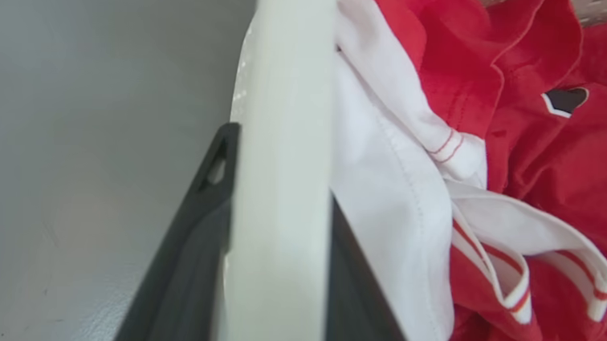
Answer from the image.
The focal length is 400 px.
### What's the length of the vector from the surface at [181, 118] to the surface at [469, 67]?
around 130 mm

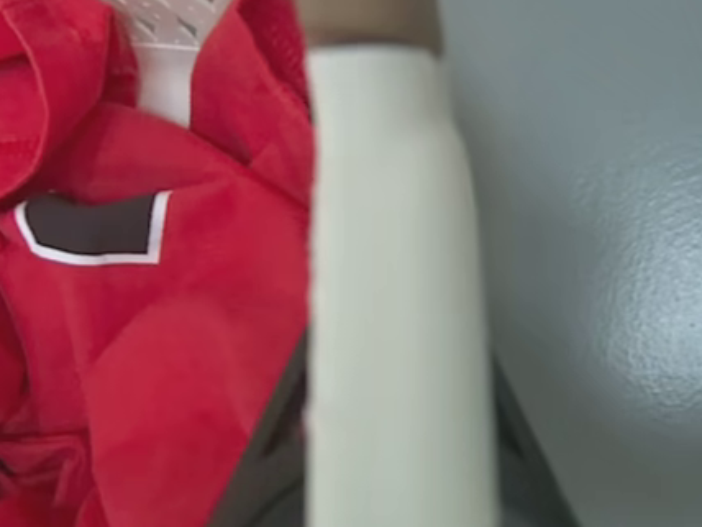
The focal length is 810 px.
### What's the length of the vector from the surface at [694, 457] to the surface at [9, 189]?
around 169 mm

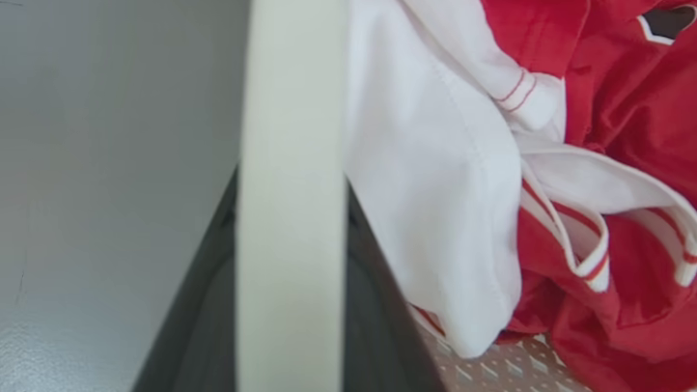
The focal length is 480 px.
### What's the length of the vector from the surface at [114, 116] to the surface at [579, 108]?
around 229 mm

